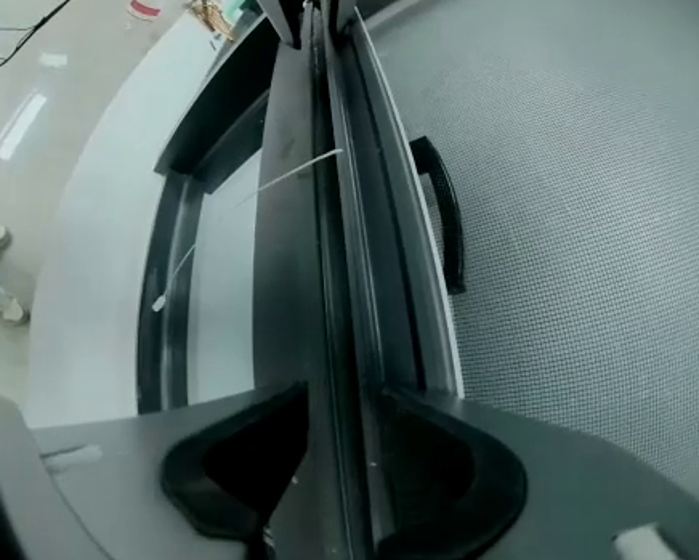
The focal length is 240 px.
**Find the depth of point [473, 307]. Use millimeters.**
The depth of point [473, 307] is 171 mm.

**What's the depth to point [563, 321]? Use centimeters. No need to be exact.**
The range from the camera to point [563, 321] is 13 cm.

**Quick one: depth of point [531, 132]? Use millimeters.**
Seen from the camera, point [531, 132] lies at a depth of 158 mm.

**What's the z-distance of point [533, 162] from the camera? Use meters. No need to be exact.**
Point [533, 162] lies at roughly 0.16 m from the camera.

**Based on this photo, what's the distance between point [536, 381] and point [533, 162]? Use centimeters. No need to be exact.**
Point [533, 162] lies at a distance from point [536, 381] of about 17 cm.

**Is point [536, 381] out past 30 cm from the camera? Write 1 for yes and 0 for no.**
0

